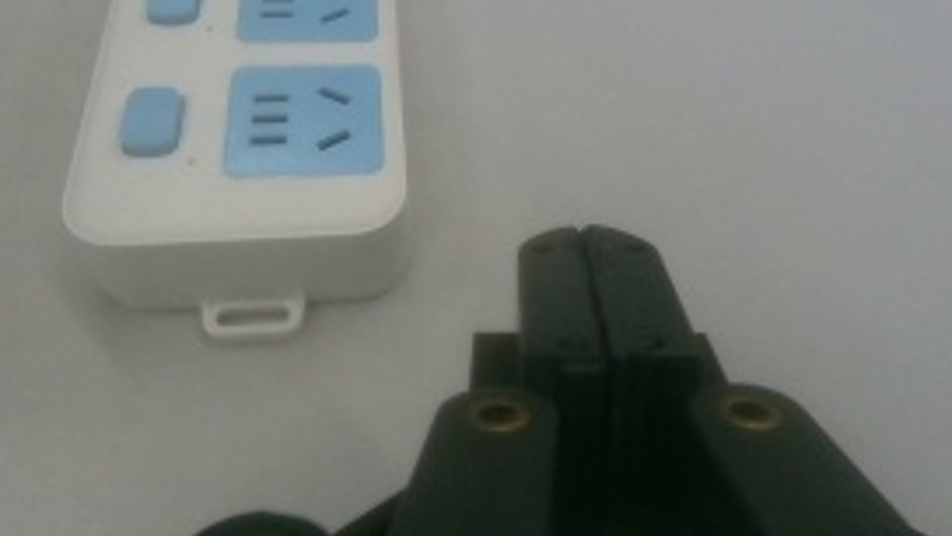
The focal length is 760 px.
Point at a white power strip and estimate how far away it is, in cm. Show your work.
Position in the image: (232, 208)
Opposite edges: (96, 78), (397, 78)
Apparent span = 397 - 96 = 301 px
True span ~ 6.8 cm
Depth = focal length * true span / apparent span = 760 * 6.8 / 301 = 17.2 cm
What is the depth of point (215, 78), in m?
0.18
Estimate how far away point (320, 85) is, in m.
0.18
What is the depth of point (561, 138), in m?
0.22
